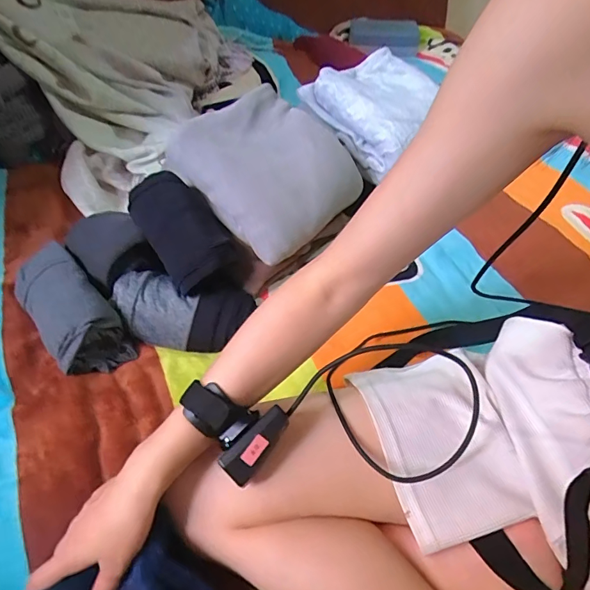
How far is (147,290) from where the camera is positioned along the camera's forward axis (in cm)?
57.1

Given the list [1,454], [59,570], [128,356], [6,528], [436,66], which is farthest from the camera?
[436,66]

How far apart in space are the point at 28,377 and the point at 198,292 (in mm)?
241

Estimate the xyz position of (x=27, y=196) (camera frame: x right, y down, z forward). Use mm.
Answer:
(-479, -176, 760)

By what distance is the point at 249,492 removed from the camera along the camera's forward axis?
1.224 feet

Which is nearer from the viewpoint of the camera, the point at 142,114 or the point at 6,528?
the point at 6,528

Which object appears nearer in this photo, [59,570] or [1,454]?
[59,570]

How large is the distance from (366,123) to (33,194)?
1.974ft

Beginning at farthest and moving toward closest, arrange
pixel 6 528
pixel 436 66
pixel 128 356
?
1. pixel 436 66
2. pixel 128 356
3. pixel 6 528

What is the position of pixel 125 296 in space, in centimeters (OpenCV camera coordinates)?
(-22.9, 0.2, 57.1)

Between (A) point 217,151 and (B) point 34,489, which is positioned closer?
(B) point 34,489

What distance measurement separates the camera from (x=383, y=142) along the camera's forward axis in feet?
2.276

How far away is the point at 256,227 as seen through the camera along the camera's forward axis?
1.958 ft

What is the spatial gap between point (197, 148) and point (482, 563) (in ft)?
1.940

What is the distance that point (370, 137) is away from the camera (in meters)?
0.713

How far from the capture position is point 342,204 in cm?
68.6

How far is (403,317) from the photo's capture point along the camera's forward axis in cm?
67.6

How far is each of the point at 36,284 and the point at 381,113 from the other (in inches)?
22.96

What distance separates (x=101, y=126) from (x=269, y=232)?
47.6cm

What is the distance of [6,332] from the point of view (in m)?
0.577

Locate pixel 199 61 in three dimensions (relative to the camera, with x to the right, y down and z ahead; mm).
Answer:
(-220, -538, 974)

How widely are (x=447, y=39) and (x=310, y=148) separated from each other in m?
1.073

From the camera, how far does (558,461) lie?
375 mm
